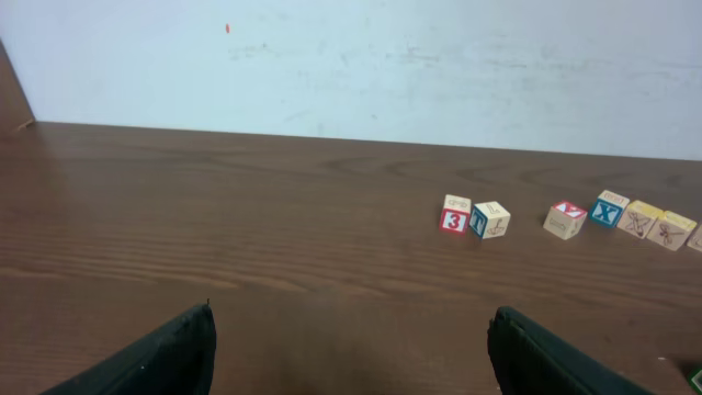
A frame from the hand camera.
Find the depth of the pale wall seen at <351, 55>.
About 0.540 m
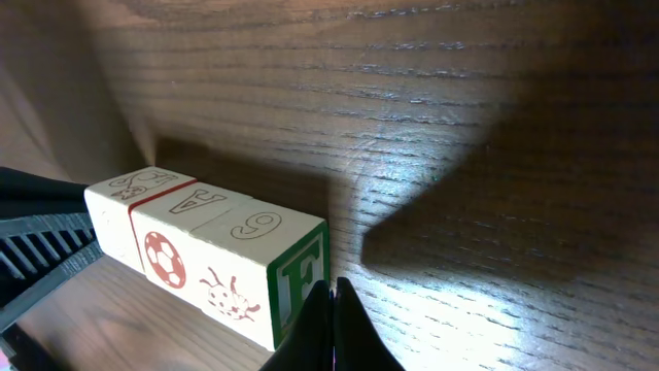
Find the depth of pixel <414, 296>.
About 0.098 m
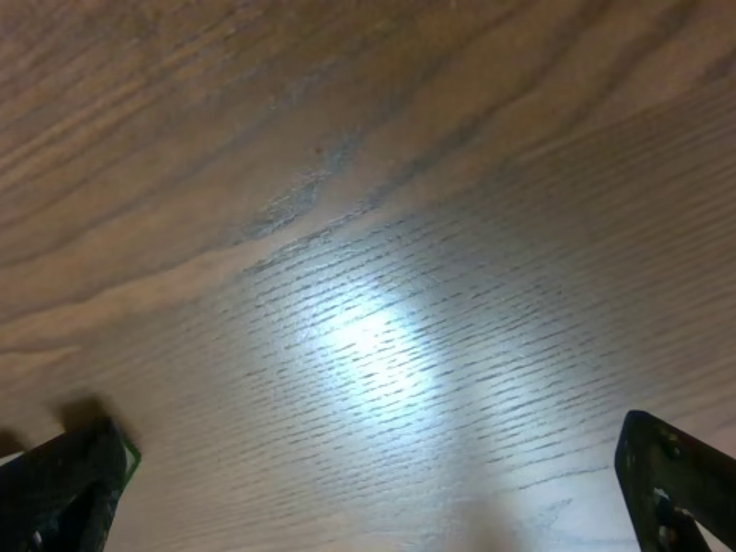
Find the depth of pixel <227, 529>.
About 0.287 m
